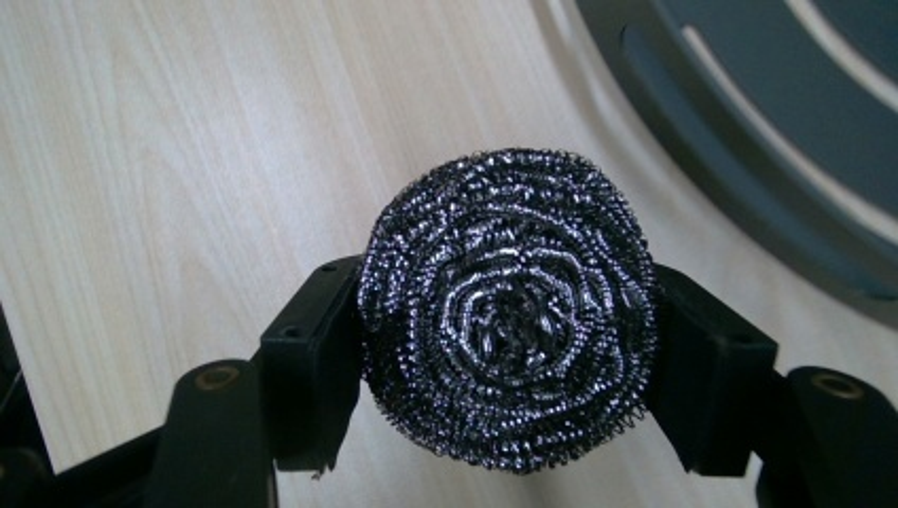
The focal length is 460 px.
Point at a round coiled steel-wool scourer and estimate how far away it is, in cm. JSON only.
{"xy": [509, 295], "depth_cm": 6.8}
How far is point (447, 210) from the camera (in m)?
0.069
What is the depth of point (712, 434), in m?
0.066
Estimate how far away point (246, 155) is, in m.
0.166
